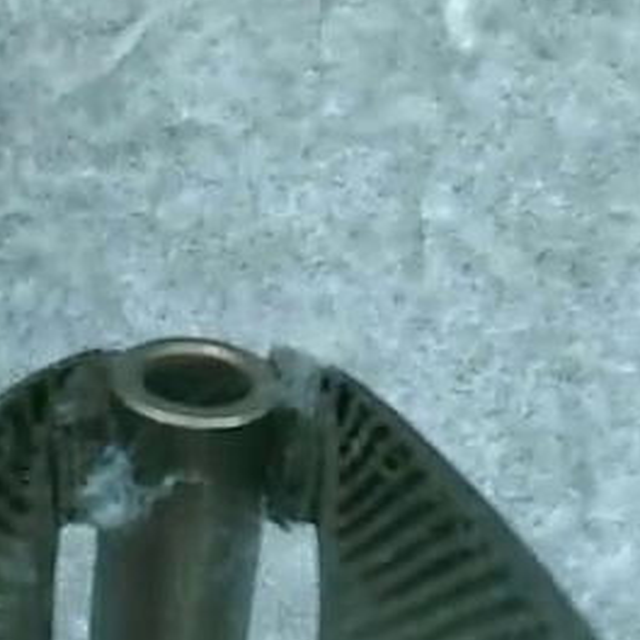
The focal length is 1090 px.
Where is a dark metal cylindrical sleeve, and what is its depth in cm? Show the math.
Location: (187, 459)
Endpoints: (103, 506), (259, 527)
Apparent size = √((259 − 103)² + (527 − 506)²) = 157 px
Real size ≈ 1.7 cm
Depth = focal length × real size ÷ apparent size = 1090 × 1.7 ÷ 157 = 11.8 cm
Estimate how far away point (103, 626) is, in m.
0.119
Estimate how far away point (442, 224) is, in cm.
17.4
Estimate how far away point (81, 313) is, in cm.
17.4
